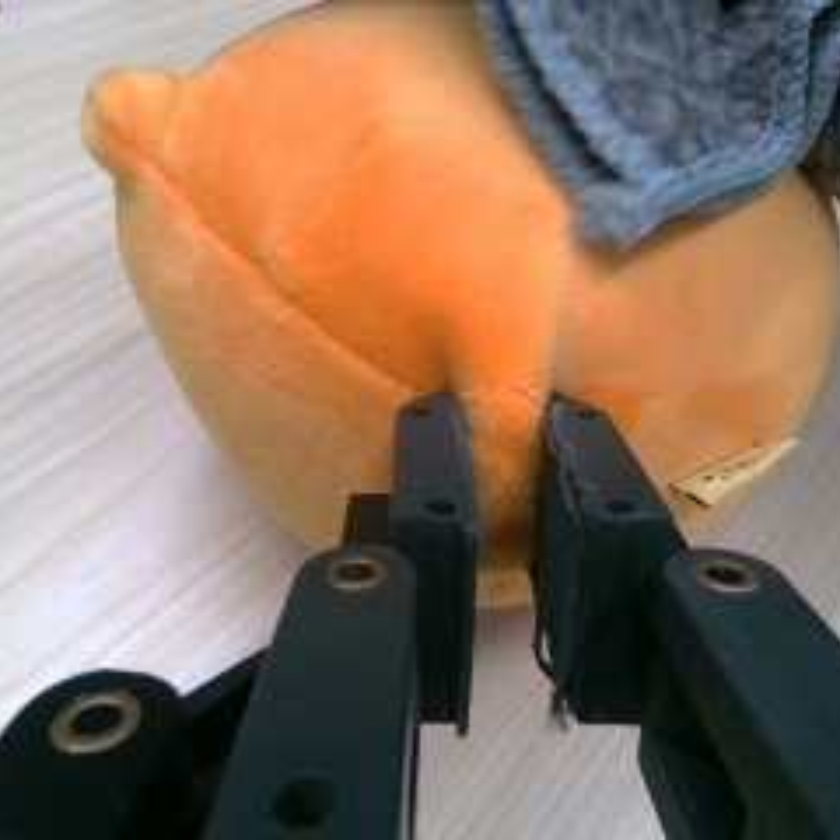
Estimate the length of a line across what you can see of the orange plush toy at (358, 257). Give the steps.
True span ≈ 10.9 cm
Opposite edges: (85, 117), (739, 454)
Span in the image = √((739 - 85)² + (454 - 117)²) = 736 px
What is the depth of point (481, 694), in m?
0.153
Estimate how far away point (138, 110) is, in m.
0.107
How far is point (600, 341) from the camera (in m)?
0.096
